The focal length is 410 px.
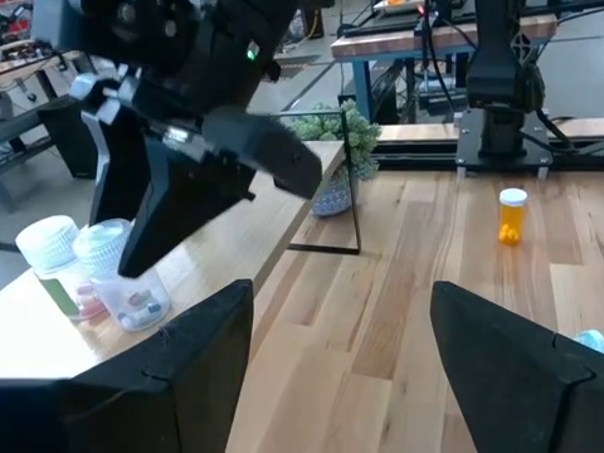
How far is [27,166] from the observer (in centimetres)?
357.1

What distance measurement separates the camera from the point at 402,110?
8.073 ft

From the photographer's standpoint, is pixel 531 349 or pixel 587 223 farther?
pixel 587 223

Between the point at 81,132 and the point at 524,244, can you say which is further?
the point at 81,132

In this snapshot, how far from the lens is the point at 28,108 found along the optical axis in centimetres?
343.4

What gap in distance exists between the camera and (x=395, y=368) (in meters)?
0.35

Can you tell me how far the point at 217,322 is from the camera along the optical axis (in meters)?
0.08

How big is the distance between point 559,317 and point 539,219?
6.27 inches

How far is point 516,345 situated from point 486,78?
1.765 ft

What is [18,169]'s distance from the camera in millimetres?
3555

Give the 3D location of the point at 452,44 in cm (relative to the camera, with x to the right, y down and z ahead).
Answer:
(54.9, -66.4, 146.9)

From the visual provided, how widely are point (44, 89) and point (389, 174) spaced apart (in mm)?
4146

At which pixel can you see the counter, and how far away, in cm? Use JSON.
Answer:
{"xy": [438, 252], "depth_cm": 46.8}

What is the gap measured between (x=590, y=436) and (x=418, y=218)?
49.0 cm

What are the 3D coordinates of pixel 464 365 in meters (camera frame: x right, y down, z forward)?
(0.036, 0.030, 0.087)

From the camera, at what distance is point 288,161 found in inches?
8.08

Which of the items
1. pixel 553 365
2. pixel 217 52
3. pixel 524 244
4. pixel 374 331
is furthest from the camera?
pixel 524 244

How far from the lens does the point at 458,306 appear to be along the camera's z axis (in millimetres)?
90
